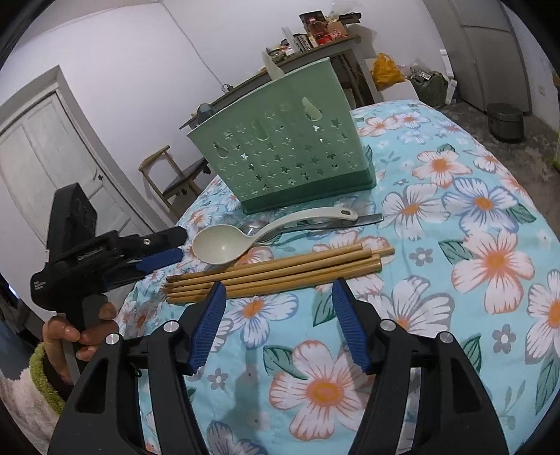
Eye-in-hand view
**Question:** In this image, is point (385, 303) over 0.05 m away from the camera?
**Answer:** Yes.

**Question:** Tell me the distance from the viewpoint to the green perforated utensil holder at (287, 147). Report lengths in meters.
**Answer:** 0.216

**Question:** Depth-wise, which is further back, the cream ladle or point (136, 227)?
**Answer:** point (136, 227)

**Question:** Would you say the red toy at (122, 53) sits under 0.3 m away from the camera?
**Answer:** No red toy in view.

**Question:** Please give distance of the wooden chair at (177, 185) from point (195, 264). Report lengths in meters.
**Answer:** 1.336

